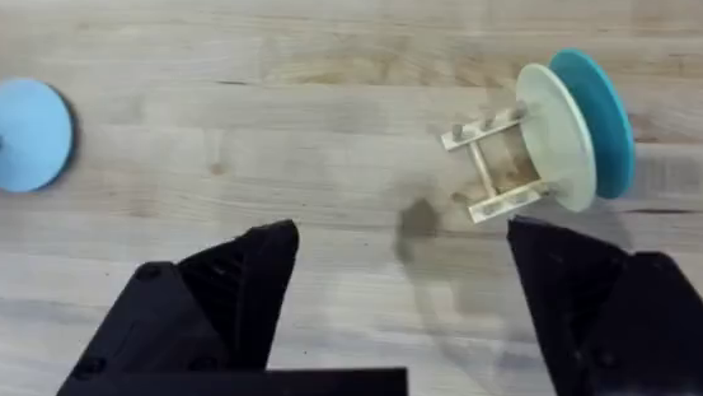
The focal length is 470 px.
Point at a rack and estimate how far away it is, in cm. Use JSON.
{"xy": [495, 168], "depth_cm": 41.3}
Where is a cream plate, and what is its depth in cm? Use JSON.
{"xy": [556, 136], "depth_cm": 33.7}
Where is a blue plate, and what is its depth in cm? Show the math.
Position in the image: (28, 135)
Edge pixels: (32, 79), (32, 190)
Size in the image = 190 - 79 = 111 px
True size ≈ 11.4 cm
Distance from the camera = focal length · true size / size in the image = 470 · 11.4 / 111 = 48.3 cm
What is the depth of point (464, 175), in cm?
41.8
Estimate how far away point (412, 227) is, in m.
0.424
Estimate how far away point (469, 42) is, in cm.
42.0
